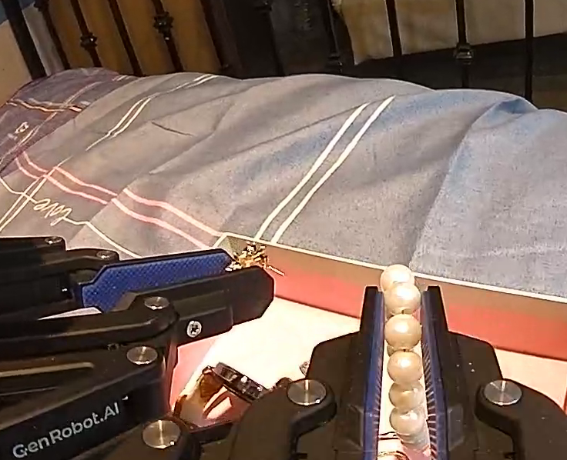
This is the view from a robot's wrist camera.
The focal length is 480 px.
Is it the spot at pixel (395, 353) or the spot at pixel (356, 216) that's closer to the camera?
Weighing the spot at pixel (395, 353) against the spot at pixel (356, 216) for camera distance, the nearer is the spot at pixel (395, 353).
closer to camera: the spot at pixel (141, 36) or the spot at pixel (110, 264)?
Looking at the spot at pixel (141, 36) and the spot at pixel (110, 264), what sits nearer the lens is the spot at pixel (110, 264).
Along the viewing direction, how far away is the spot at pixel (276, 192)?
Measured from the camera, the spot at pixel (276, 192) is 352mm away.
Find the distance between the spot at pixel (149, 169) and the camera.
The camera is separated from the spot at pixel (149, 169) by 420mm.
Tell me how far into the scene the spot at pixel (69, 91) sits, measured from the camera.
The spot at pixel (69, 91) is at a depth of 701mm.
